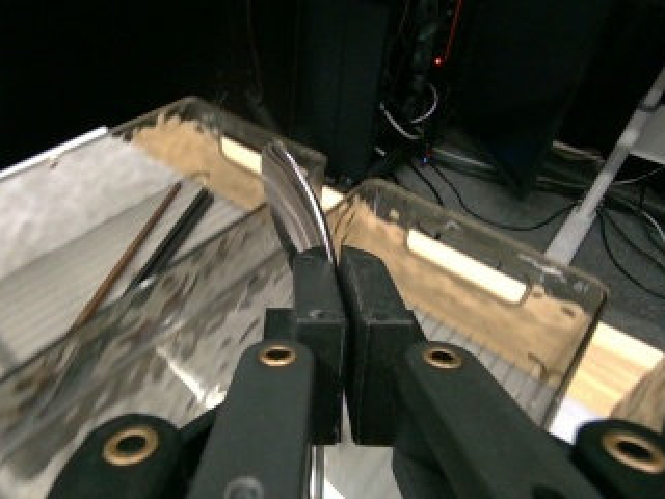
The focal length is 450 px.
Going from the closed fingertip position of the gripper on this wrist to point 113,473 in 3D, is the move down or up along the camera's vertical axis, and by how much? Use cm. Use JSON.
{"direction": "down", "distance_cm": 1.9}

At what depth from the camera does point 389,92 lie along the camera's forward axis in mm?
1434

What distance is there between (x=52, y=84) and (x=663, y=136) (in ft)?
5.01

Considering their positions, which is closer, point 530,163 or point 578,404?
point 578,404

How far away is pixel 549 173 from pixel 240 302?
1.65 metres

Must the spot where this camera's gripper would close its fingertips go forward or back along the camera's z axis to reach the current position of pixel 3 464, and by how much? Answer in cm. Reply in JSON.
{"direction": "forward", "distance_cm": 4.3}

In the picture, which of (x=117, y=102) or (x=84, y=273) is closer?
(x=84, y=273)

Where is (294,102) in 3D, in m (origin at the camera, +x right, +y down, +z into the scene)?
(-0.125, -0.468, 1.437)

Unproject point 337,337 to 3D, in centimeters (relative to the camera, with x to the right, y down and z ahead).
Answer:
(0.1, 1.5, 7.7)

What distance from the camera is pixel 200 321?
0.724ft

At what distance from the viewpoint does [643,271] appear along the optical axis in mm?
1374

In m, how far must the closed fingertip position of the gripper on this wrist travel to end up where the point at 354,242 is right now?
0.22

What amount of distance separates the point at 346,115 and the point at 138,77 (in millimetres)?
586

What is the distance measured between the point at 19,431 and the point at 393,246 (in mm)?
247

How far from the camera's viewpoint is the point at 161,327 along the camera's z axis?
0.824 ft

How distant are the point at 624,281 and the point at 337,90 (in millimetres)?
970

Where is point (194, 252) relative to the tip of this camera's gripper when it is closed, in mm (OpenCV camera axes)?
(-74, -5, 131)

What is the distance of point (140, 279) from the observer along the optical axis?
321 millimetres

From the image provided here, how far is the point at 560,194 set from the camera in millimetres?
1608

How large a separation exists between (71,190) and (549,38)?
1250 millimetres

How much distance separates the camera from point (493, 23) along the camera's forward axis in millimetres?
1398

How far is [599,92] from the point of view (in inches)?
65.41

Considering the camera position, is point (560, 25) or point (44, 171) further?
point (560, 25)

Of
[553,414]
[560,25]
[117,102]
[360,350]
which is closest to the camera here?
[360,350]

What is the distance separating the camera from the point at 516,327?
0.30 m

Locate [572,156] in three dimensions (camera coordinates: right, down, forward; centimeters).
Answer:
(86.7, -33.7, 172.8)

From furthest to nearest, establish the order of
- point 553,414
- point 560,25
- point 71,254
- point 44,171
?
point 560,25, point 71,254, point 44,171, point 553,414
